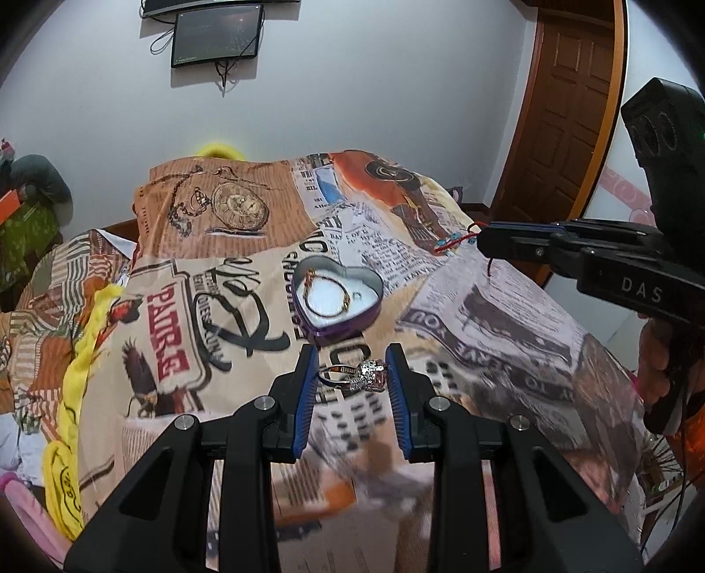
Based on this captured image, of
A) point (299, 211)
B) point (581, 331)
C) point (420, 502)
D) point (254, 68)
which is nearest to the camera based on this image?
point (420, 502)

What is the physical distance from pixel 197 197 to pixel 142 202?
0.413 feet

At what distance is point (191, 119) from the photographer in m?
0.921

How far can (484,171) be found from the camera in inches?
74.46

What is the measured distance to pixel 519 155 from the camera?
1.631 m

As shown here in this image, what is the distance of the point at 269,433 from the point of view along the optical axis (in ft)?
0.224

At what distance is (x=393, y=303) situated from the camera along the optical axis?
306 millimetres

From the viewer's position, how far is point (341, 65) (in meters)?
1.030

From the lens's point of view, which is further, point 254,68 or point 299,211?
point 254,68

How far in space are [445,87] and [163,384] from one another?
1.870 meters

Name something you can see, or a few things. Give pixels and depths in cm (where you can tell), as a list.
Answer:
- pink stone (379, 377): 14.0 cm
- printed newspaper-pattern bedspread (507, 318): 31.1 cm
- red cord (458, 240)
- wooden door (569, 110)
- open heart-shaped purple tin (338, 294): 28.9 cm

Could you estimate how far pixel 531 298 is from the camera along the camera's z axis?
350 mm

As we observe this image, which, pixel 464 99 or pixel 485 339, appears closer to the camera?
pixel 485 339

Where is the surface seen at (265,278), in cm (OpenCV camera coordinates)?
(-10.6, -0.6, 31.4)

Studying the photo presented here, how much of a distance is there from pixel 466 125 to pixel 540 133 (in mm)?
593

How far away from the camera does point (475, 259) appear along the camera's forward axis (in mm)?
404

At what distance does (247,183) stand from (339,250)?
1.125ft

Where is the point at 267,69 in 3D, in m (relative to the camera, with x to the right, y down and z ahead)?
(-0.399, -0.994, 0.918)
